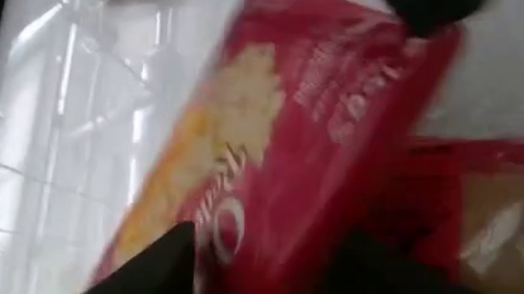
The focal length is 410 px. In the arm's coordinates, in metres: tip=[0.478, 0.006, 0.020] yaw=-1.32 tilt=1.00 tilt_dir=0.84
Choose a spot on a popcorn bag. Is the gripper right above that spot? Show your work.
Popcorn bag: at (300, 155)
Where the gripper would land: (265, 242)
Gap right in the picture ≈ 0.024 m
Gap up in the picture ≈ 0.010 m
Picture right, in the arm's axes = (cos(yaw), sin(yaw)) = (cos(-1.32), sin(-1.32)) = (0.248, -0.969)
Picture up, in the arm's axes = (-sin(yaw), cos(yaw)) = (0.969, 0.248)
Move = gap right × picture right + gap up × picture up = 0.024 × (0.248, -0.969) + 0.010 × (0.969, 0.248) = (0.016, -0.021) m
Target = tip + move = (0.478, 0.006) + (0.016, -0.021) = (0.494, -0.015) m
Length of the move = √(0.016² + (-0.021)²) = 0.026 m
Lined up (within 0.02 m)? 0.026 ≥ 0.02, so no
